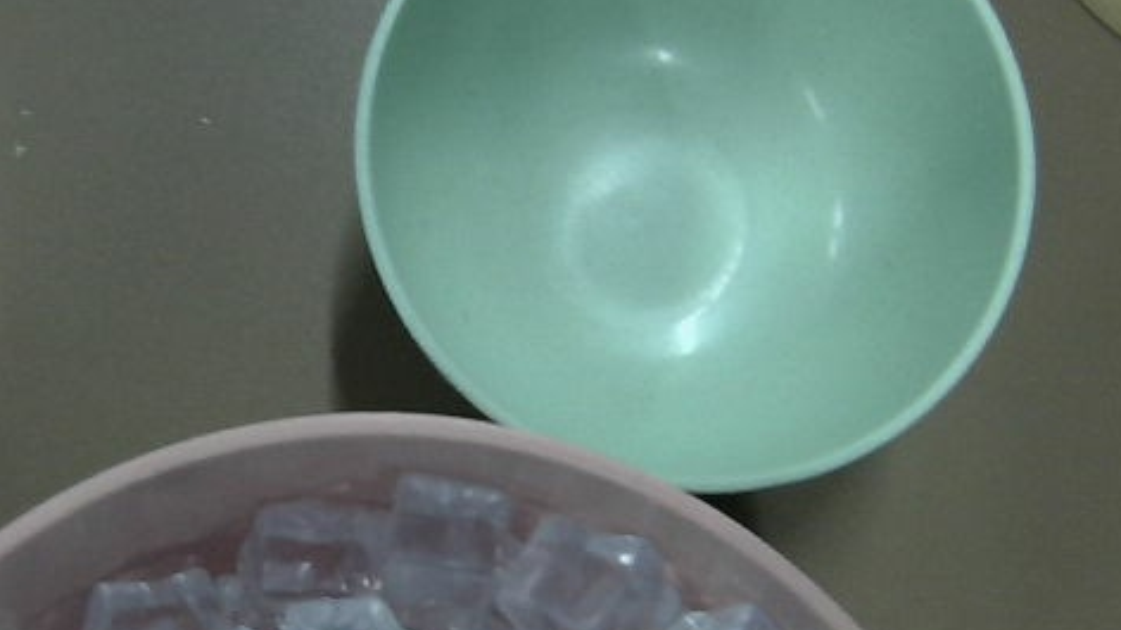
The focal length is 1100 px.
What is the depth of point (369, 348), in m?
0.270
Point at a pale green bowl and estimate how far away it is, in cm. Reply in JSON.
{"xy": [697, 136], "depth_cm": 27.1}
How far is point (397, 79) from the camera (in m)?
0.227
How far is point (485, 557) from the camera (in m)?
0.203
